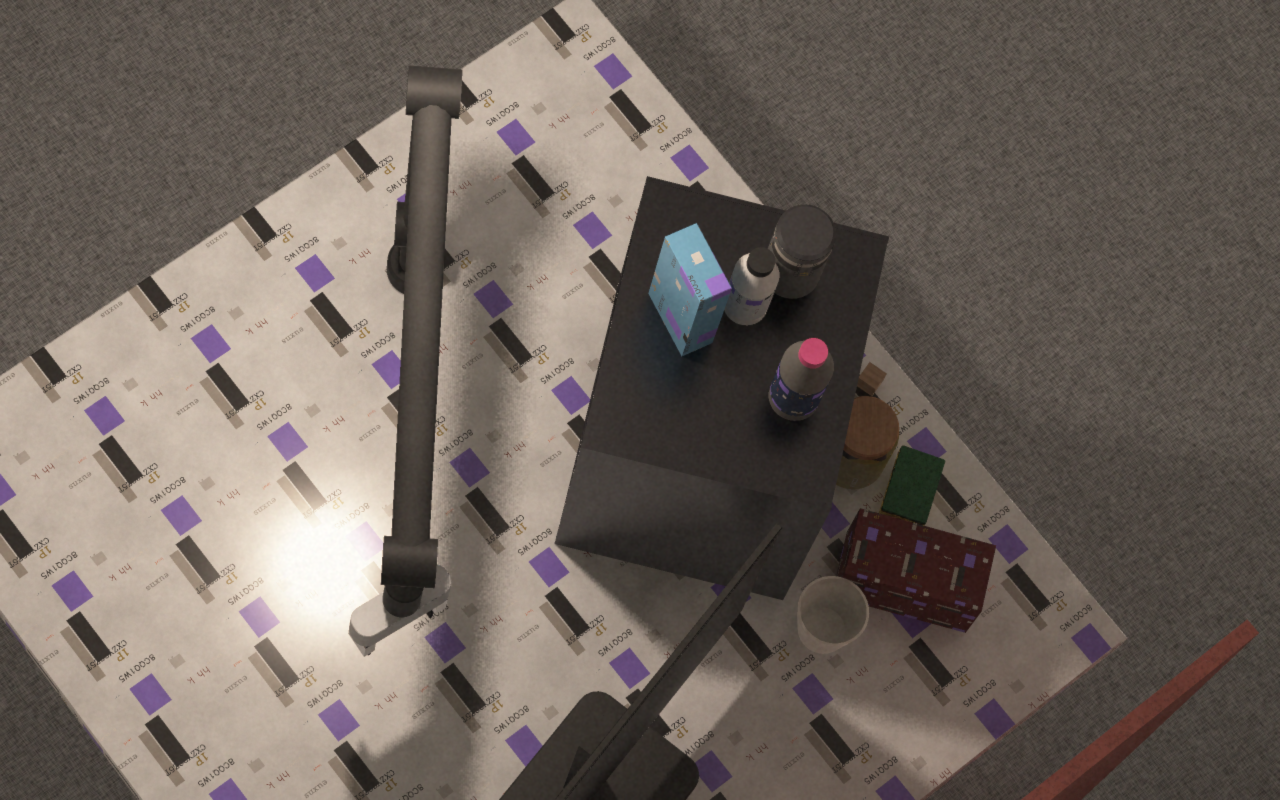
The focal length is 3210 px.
the bottle at x=752, y=286 distance from the block at x=871, y=378	0.5m
camera range to the block at x=871, y=378	3.9m
depth of the point at x=322, y=460	3.8m
estimated depth of the point at x=867, y=581	3.8m
estimated 3D distance, the box at x=917, y=569 to the point at x=712, y=365	0.4m
